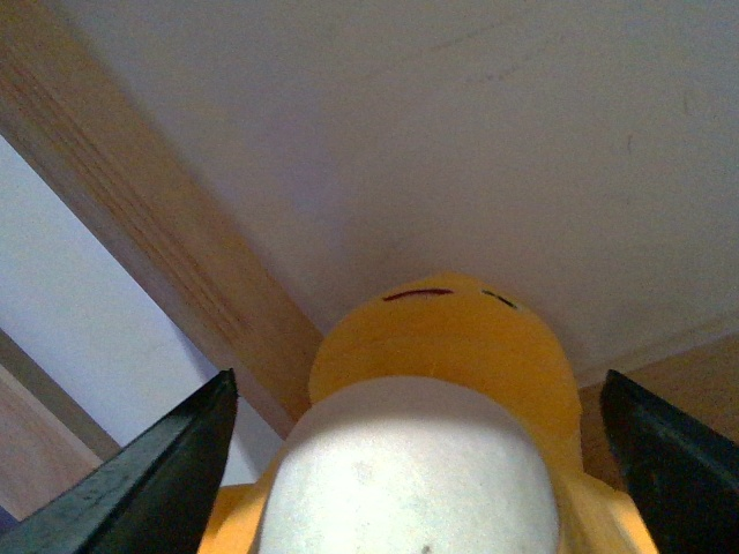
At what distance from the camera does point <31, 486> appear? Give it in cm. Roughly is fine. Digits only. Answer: 37
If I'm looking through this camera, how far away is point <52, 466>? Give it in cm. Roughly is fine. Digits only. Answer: 38
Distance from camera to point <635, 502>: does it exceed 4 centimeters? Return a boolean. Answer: true
